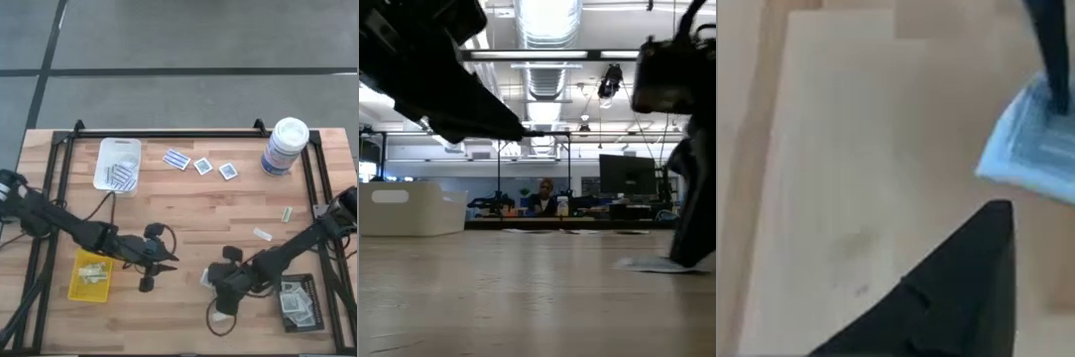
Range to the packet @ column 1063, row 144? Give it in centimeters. The packet @ column 1063, row 144 has a depth from the camera of 23.1 cm.
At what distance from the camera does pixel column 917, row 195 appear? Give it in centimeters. Looking through the camera, pixel column 917, row 195 is about 22.6 cm away.
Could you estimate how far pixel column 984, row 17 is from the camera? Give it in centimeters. The distance from the camera to pixel column 984, row 17 comes out to 27.3 cm.
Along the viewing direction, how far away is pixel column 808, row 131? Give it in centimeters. The distance between the lens and pixel column 808, row 131 is 24.7 cm.
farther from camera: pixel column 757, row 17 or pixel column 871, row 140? In this photo, of pixel column 757, row 17 and pixel column 871, row 140, the more distant one is pixel column 757, row 17.
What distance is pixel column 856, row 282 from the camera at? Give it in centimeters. From the viewpoint of this photo, pixel column 856, row 282 is 21.1 cm away.
